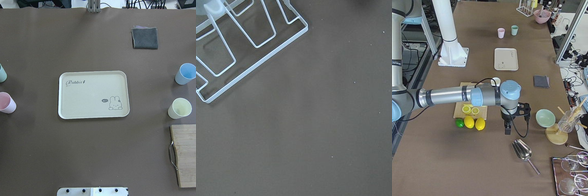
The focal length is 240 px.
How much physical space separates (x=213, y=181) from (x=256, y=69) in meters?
0.199

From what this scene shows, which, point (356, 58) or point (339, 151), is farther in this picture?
point (356, 58)

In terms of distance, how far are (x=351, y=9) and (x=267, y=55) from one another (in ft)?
0.593

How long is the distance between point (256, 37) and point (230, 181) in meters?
0.253

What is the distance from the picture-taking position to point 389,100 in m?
0.398

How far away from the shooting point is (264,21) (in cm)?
45.0

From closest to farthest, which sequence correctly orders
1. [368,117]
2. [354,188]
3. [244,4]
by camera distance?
1. [354,188]
2. [368,117]
3. [244,4]

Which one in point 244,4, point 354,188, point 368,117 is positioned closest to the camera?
point 354,188

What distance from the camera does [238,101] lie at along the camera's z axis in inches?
16.49

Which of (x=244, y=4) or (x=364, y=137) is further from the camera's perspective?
(x=244, y=4)

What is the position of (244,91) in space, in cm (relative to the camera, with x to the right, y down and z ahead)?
(-8.6, -1.1, 42.2)

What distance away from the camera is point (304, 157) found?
38.8 centimetres

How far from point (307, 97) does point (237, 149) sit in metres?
0.145

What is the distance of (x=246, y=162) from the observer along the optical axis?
39.3 centimetres

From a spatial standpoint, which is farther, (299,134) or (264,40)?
(264,40)

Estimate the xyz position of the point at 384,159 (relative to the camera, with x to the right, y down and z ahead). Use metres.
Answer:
(0.145, 0.099, 0.377)

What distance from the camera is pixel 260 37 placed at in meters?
0.443

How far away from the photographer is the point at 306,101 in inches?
16.11

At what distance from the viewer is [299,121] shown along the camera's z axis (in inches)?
15.83

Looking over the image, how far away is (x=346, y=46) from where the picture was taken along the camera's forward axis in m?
0.427

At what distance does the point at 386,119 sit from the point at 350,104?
6.4cm

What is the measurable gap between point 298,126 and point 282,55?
13.2 cm

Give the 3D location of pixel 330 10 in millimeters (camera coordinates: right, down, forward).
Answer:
(68, -165, 446)
